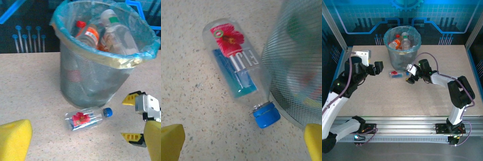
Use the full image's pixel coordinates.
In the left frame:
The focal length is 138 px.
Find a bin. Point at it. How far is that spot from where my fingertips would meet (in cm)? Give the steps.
Where the fingertips would meet: pixel (87, 127), depth: about 9.3 cm
Bin: pixel (89, 80), depth: about 35.3 cm
Forward = object depth - fingertip depth = 35.3 - 9.3 = 26.0 cm
Right of the fingertips: about 0.8 cm
Down from the fingertips: about -2.5 cm
Straight-line distance = sqrt(forward^2 + right^2 + down^2) = sqrt(26.0^2 + 0.8^2 + (-2.5)^2) = 26.1 cm
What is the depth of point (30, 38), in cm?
57.2
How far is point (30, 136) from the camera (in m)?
0.094
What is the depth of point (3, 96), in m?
0.467
